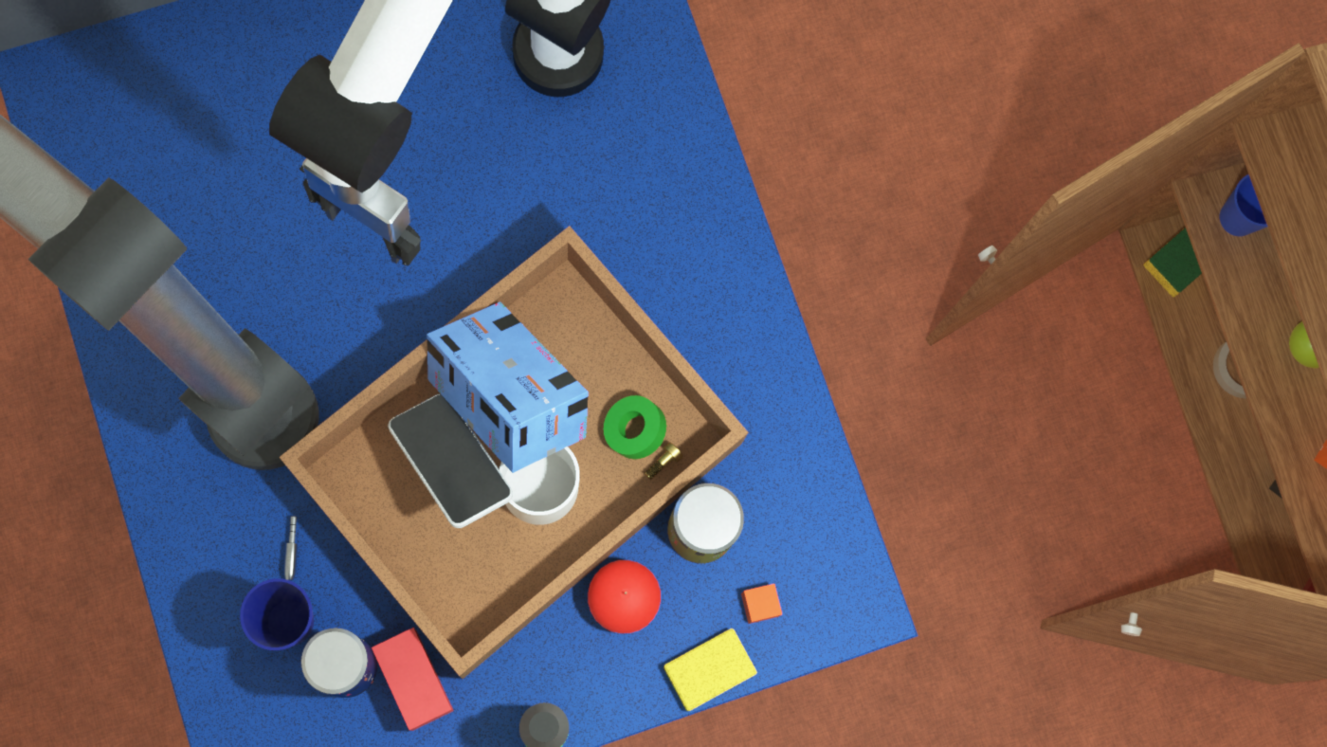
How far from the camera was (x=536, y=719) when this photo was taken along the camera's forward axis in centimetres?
184.7

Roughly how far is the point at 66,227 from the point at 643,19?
32.06 inches

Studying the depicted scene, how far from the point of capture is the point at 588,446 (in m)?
2.055

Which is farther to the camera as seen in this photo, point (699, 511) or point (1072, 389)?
point (1072, 389)

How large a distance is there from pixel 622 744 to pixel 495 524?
2.833ft

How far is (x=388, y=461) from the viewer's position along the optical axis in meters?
2.039

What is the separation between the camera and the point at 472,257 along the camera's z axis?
209.5cm

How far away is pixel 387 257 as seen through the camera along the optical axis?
208.9 centimetres

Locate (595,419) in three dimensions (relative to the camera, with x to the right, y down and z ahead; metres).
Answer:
(-0.075, 0.051, 2.062)

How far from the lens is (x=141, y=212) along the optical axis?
1.575 meters

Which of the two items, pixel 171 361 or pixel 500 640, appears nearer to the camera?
pixel 171 361

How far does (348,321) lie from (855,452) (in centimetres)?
107.4

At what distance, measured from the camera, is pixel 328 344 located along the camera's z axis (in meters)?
2.065

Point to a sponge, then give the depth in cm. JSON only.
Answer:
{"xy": [709, 669], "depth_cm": 199.1}

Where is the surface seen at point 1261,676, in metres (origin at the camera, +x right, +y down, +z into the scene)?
(0.903, 0.458, 2.800)

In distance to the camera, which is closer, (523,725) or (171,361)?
(171,361)

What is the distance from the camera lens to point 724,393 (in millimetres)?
2080

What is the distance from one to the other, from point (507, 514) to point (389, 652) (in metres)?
0.201

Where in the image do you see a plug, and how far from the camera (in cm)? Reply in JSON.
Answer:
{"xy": [291, 552], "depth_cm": 200.3}
